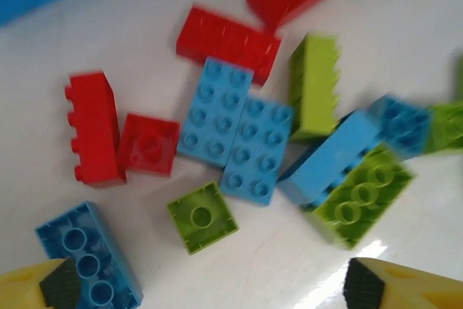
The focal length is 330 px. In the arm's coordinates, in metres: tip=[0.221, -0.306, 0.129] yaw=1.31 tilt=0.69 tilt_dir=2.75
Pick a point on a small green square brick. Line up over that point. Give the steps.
Small green square brick: at (202, 216)
Going straight down, the gripper lands at: (191, 253)
Error right in the image ≈ 0.006 m
Error up in the image ≈ 0.020 m
Image right, in the arm's axes = (cos(yaw), sin(yaw)) = (cos(1.31), sin(1.31)) = (0.258, 0.966)
Image up, in the arm's axes = (-sin(yaw), cos(yaw)) = (-0.966, 0.258)
Move = error right · image right + error up · image up = 0.006 · (0.258, 0.966) + 0.020 · (-0.966, 0.258) = (-0.018, 0.011) m
Goal = tip + move = (0.221, -0.306) + (-0.018, 0.011) = (0.203, -0.295) m
Length of the move = √((-0.018)² + 0.011²) = 0.021 m
Lined up before moving (within 0.02 m)? 0.021 ≥ 0.02, so no
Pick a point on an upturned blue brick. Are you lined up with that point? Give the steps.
Upturned blue brick: at (89, 266)
Going straight down, the gripper lands at: (191, 253)
Error right in the image ≈ -0.056 m
Error up in the image ≈ -0.006 m
Image right, in the arm's axes = (cos(yaw), sin(yaw)) = (cos(1.31), sin(1.31)) = (0.258, 0.966)
Image up, in the arm's axes = (-sin(yaw), cos(yaw)) = (-0.966, 0.258)
Move = error right · image right + error up · image up = -0.056 · (0.258, 0.966) + (-0.006) · (-0.966, 0.258) = (-0.009, -0.056) m
Goal = tip + move = (0.221, -0.306) + (-0.009, -0.056) = (0.212, -0.362) m
Length of the move = √((-0.009)² + (-0.056)²) = 0.057 m
Lined up (within 0.02 m)? 0.057 ≥ 0.02, so no
